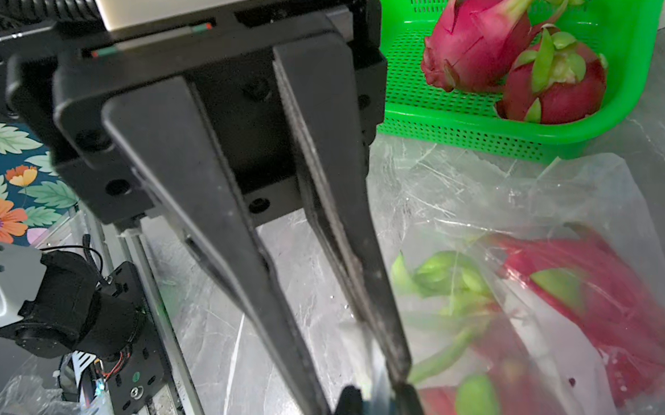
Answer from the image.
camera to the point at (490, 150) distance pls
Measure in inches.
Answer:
16 inches, roughly.
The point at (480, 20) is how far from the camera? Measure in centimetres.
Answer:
The depth is 38 centimetres.
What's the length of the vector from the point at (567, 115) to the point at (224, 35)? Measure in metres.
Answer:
Estimated: 0.30 metres.
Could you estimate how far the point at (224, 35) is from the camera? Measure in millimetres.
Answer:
107 millimetres.
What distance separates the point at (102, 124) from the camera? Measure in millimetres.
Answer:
Its depth is about 96 millimetres.
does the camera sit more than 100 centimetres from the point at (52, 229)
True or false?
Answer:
False.
